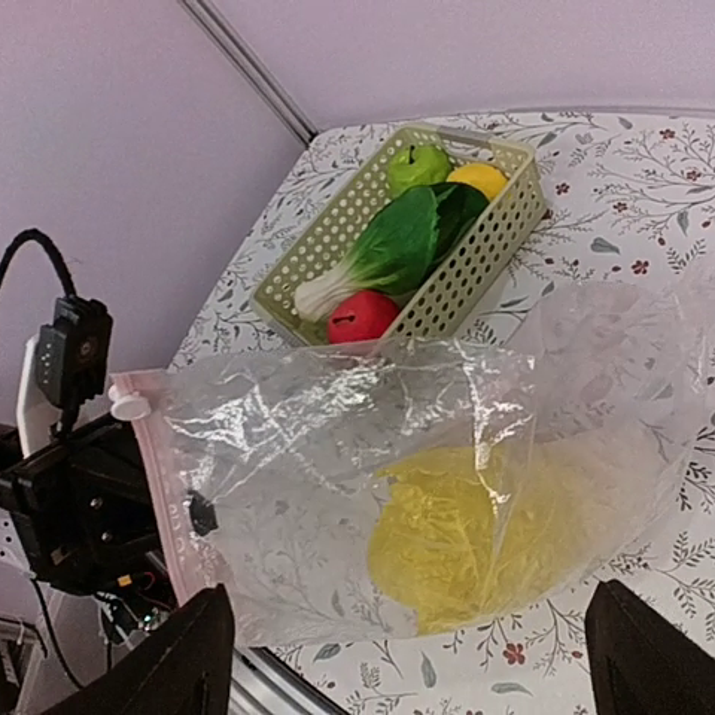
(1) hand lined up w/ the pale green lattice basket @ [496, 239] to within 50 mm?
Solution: No.
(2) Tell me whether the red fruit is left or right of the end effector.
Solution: Left.
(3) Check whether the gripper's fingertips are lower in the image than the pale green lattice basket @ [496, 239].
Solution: Yes.
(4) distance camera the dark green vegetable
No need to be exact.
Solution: Approximately 426 mm.
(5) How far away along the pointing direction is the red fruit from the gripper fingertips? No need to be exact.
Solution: Approximately 380 mm.
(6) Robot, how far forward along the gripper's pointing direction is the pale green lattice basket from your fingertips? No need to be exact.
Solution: Approximately 414 mm.
